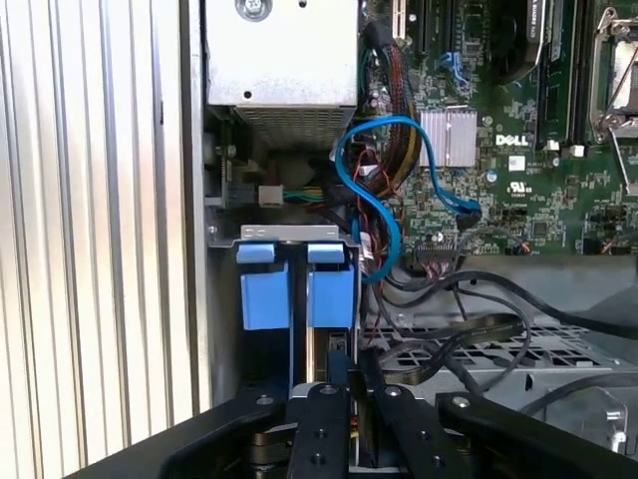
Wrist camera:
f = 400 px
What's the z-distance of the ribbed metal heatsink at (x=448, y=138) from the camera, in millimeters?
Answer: 303 mm
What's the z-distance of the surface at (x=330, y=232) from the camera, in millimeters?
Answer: 178 mm
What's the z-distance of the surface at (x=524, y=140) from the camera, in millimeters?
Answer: 312 mm
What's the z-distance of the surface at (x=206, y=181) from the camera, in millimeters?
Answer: 188 mm
